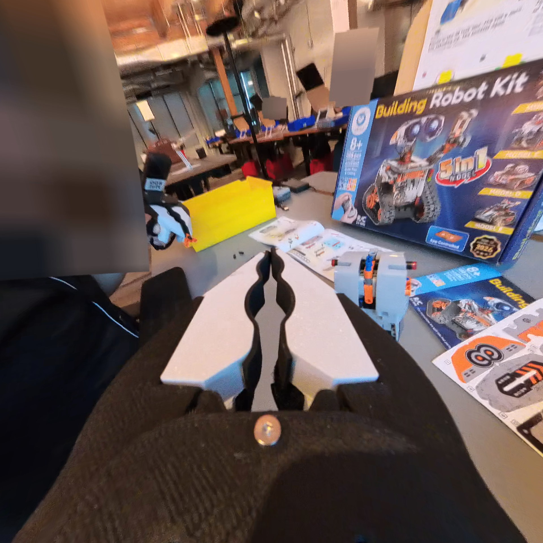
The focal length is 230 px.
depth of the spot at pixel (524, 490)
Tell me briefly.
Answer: Its depth is about 159 millimetres.
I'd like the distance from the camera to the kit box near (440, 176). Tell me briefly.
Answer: It's about 336 millimetres away.
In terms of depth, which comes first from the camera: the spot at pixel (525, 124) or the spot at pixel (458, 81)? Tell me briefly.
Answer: The spot at pixel (525, 124), I think.
